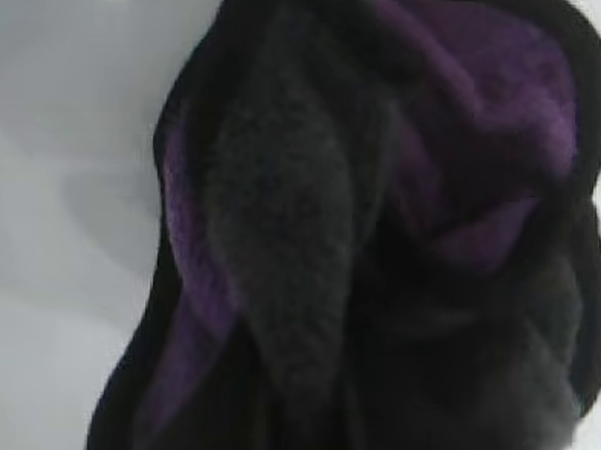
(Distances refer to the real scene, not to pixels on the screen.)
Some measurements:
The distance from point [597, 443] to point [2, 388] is 13.8 centimetres.
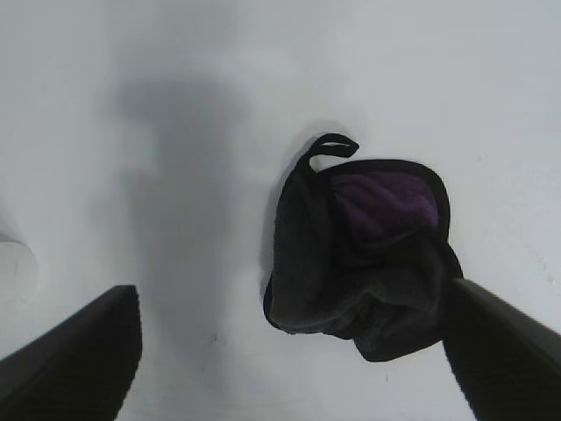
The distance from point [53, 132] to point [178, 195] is 11.4 centimetres.
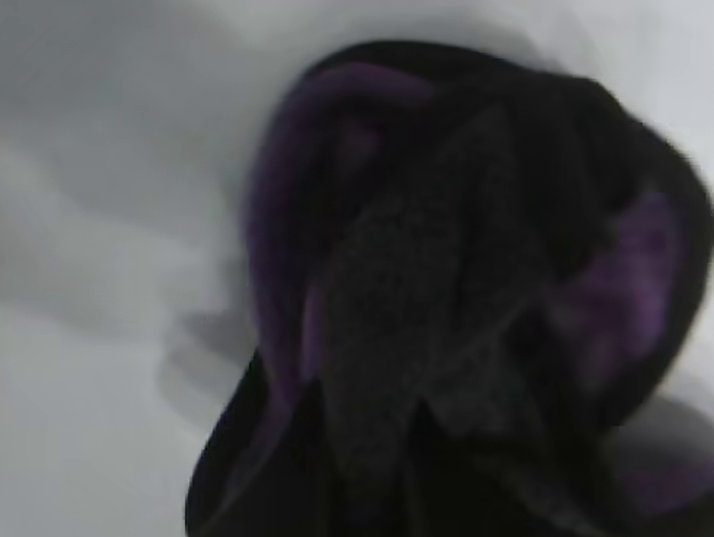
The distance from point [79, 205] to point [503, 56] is 8.7 centimetres.
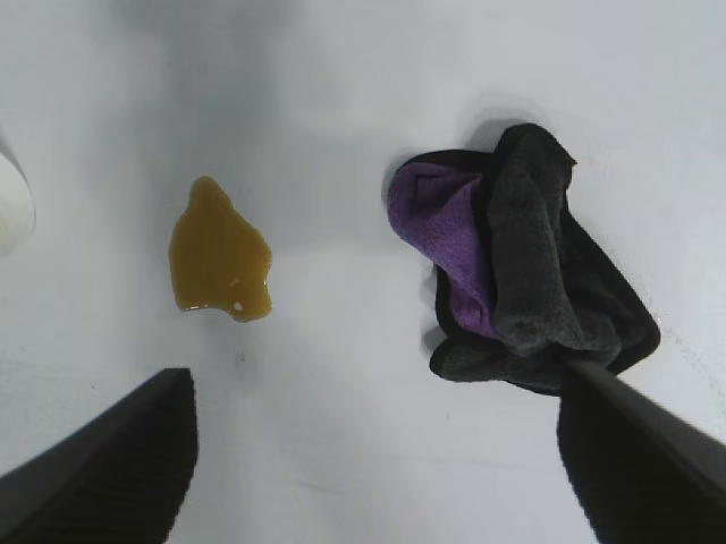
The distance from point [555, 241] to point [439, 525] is 16.0 centimetres.
